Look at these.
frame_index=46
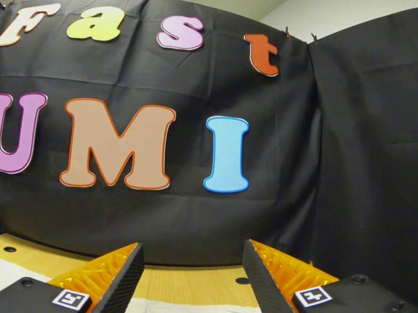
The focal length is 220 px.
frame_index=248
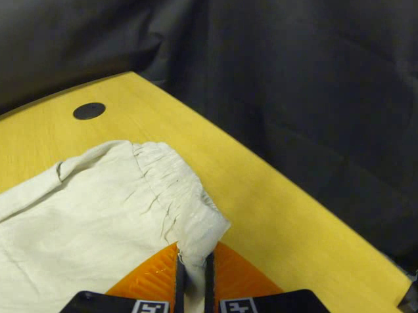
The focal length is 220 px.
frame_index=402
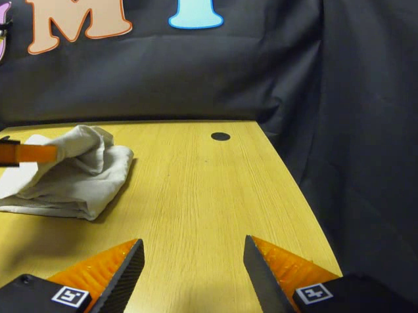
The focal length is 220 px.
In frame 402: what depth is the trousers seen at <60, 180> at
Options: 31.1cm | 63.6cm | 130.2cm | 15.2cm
31.1cm
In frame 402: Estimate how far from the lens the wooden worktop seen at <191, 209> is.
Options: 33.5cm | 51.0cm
33.5cm
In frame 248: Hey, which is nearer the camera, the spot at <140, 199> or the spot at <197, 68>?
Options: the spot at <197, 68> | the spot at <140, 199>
the spot at <140, 199>
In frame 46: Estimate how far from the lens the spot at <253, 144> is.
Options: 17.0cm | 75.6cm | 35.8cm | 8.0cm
75.6cm
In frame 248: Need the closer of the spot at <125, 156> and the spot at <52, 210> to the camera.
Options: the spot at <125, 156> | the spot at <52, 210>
the spot at <52, 210>
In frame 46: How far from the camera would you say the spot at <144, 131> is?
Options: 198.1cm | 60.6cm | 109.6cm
60.6cm
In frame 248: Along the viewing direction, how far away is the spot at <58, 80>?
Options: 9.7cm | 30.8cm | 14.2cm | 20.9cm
30.8cm
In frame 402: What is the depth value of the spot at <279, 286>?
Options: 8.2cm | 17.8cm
8.2cm
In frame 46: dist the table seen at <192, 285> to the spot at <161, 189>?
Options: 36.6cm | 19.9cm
36.6cm
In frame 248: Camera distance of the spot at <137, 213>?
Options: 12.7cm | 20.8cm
20.8cm
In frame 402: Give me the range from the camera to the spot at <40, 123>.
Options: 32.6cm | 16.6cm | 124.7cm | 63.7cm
63.7cm
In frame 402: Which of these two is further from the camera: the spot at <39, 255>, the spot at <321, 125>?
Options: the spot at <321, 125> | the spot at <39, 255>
the spot at <321, 125>
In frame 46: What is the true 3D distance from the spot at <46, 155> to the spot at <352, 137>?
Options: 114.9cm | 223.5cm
114.9cm
